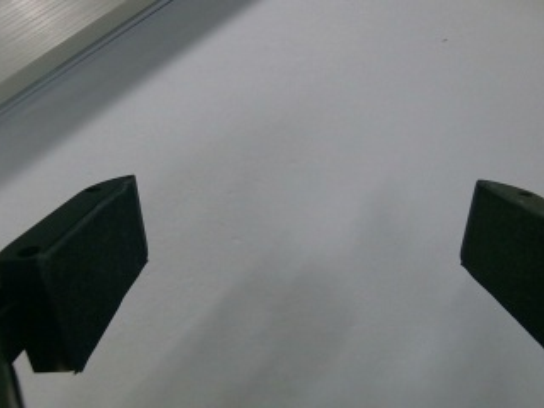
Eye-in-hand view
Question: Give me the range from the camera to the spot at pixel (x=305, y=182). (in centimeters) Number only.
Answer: 16

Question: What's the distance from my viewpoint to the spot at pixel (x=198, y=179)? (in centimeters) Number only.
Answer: 16

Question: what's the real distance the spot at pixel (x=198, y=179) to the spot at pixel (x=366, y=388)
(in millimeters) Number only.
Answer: 105

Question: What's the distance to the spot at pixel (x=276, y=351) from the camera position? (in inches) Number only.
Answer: 5

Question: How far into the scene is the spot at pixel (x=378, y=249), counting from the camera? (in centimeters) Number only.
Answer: 14

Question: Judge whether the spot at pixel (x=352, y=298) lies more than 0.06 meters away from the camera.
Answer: Yes

